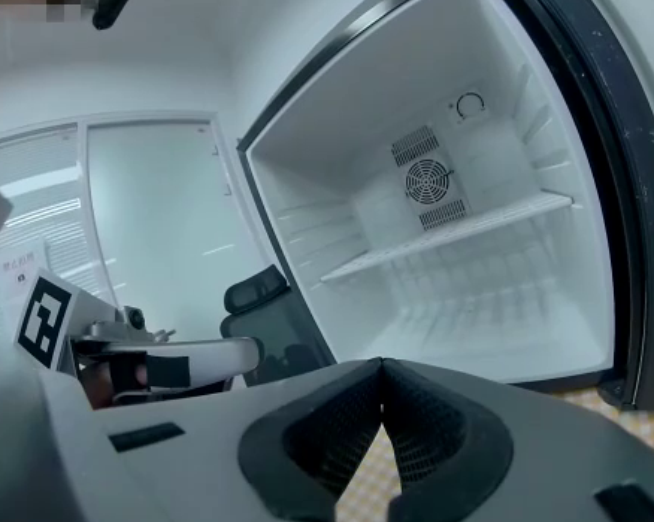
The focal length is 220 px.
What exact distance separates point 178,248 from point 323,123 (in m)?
1.313

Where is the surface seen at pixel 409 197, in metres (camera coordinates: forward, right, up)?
(0.397, 0.154, 0.122)

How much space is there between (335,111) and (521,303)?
41.9 cm

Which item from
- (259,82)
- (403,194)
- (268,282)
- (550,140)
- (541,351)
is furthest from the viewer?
(259,82)

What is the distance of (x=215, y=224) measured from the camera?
1.470 meters

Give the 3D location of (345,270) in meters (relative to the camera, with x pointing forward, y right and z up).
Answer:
(0.339, 0.027, -0.015)

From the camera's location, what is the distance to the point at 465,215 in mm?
337

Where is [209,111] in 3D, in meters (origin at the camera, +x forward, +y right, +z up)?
(1.549, -0.975, 1.138)

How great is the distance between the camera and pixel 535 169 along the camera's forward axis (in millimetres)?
219

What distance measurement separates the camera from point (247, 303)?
1189mm

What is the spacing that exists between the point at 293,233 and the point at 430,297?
0.303 meters

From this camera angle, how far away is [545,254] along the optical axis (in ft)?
0.854

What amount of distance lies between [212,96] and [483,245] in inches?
86.57

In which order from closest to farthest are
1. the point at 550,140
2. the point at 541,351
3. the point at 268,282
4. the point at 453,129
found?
the point at 550,140
the point at 541,351
the point at 453,129
the point at 268,282

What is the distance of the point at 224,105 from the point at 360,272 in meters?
2.006

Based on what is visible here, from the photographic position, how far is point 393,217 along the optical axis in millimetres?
434

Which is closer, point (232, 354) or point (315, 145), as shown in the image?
point (232, 354)

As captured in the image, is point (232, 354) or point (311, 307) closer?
point (232, 354)

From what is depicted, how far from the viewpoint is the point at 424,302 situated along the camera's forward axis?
1.463 ft

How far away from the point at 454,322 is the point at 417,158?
0.309 m

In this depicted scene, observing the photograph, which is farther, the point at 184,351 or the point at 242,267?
the point at 242,267

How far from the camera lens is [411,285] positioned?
456mm

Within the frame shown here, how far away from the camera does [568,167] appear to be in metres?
0.110
